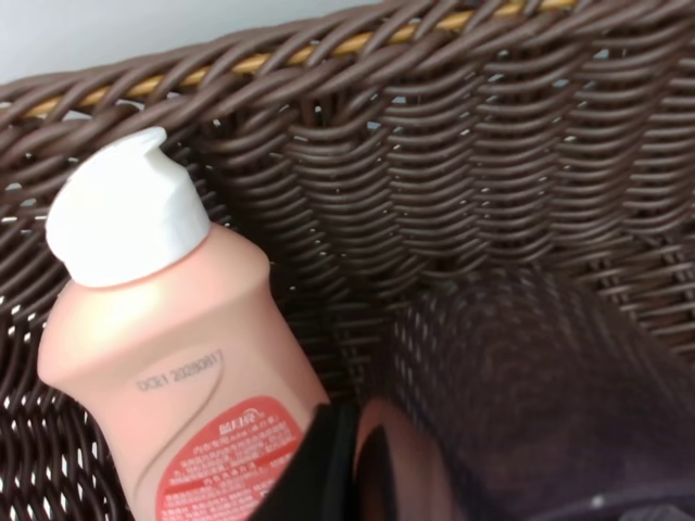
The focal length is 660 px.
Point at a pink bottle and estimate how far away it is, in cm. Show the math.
Location: (167, 337)
Edge pixels: (76, 399), (268, 270)
Apparent size = √((268 - 76)² + (399 - 270)²) = 231 px
Real size ≈ 4.5 cm
Distance from the camera = focal length × real size / apparent size = 660 × 4.5 / 231 = 12.9 cm
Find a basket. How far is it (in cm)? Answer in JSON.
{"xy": [402, 147], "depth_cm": 15.1}
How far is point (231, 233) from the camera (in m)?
0.137
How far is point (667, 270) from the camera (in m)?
0.193
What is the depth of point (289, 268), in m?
0.185
